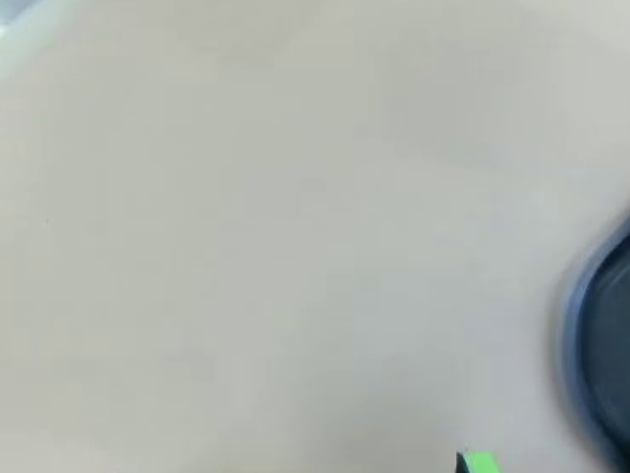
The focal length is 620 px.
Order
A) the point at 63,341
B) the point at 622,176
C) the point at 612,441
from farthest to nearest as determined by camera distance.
the point at 63,341 > the point at 622,176 > the point at 612,441

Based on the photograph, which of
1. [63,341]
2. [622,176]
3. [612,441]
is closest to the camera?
[612,441]

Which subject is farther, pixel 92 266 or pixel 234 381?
pixel 92 266

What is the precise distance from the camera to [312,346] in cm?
26.4

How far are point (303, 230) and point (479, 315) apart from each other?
86 millimetres

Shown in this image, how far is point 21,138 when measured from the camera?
0.314 m

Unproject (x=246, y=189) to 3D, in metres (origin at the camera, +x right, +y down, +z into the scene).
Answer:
(-0.032, -0.022, 0.285)

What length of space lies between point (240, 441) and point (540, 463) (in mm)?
130

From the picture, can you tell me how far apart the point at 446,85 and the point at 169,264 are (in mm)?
155

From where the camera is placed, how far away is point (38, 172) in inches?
12.07

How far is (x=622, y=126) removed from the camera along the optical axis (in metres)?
0.264

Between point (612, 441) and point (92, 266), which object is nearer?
point (612, 441)

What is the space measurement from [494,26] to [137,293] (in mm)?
217

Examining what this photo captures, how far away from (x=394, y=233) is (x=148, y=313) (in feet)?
0.389

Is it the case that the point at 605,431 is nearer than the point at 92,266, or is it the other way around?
the point at 605,431

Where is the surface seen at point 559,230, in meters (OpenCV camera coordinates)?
(0.108, -0.003, 0.259)

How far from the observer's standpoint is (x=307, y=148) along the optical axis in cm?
28.5

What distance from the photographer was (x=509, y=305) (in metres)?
0.255

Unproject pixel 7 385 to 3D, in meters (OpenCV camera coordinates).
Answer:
(-0.157, 0.076, 0.282)

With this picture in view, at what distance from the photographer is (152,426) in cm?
26.7

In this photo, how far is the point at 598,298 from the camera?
0.812 feet

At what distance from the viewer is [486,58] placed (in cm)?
28.2
